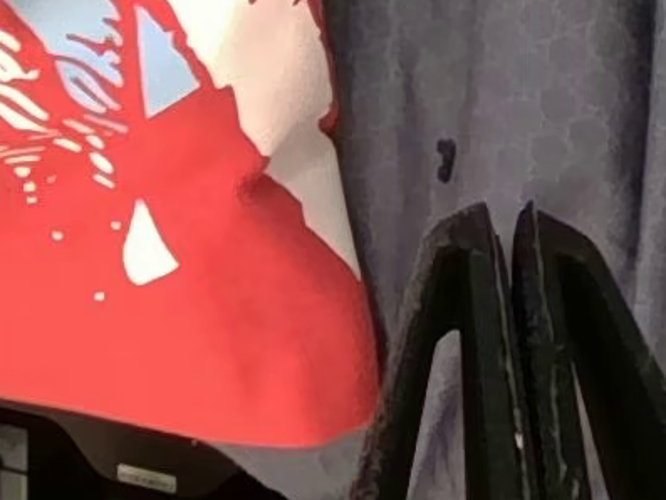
**Given the surface at column 212, row 195 and the surface at column 51, row 453, return the one farther from the camera.**
surface at column 51, row 453

**Find the depth of the surface at column 155, row 490. In cm, please. No need to be exact.**
77

**Where along the depth axis is the surface at column 319, row 182, counting from the camera? In cm, please. No need to be exact.**
22

